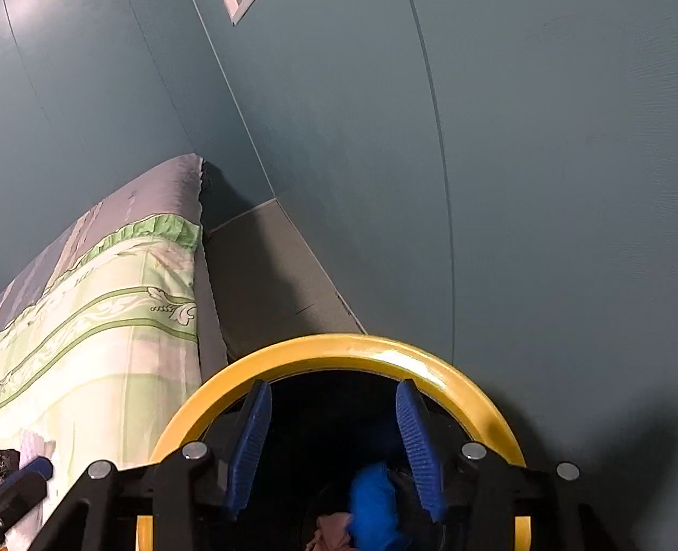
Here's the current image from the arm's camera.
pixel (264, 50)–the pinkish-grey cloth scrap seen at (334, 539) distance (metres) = 0.78
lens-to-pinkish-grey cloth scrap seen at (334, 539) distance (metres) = 0.30
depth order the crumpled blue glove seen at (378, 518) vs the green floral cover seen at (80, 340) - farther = green floral cover
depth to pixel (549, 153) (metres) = 0.14
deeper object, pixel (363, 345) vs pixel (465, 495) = pixel (363, 345)
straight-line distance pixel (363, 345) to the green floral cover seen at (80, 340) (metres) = 0.44
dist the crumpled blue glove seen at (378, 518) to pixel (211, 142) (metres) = 1.62
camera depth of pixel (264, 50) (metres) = 0.52
